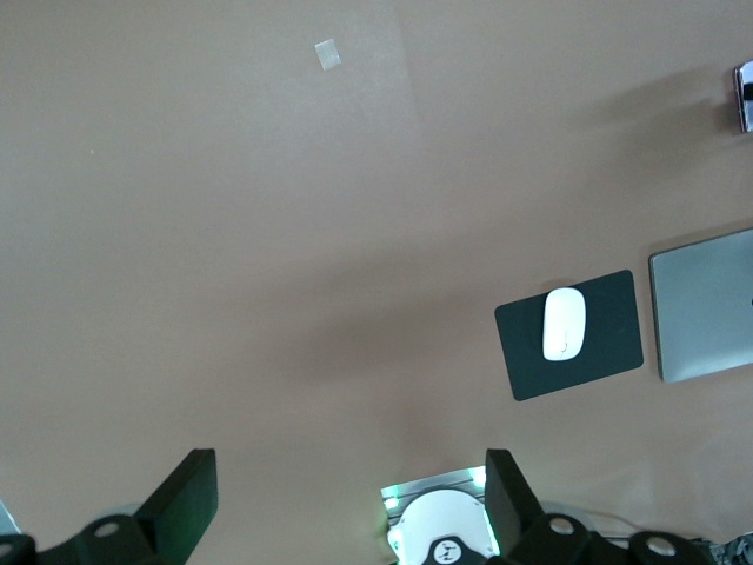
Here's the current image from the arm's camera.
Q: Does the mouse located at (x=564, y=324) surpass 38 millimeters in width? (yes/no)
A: yes
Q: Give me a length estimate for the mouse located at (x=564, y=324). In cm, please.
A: About 10.9 centimeters.
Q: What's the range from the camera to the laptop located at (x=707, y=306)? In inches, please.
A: Approximately 26.4 inches.
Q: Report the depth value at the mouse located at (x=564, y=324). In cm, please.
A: Approximately 65.7 centimeters.
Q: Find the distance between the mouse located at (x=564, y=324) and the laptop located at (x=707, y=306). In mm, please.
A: It comes to 223 millimeters.
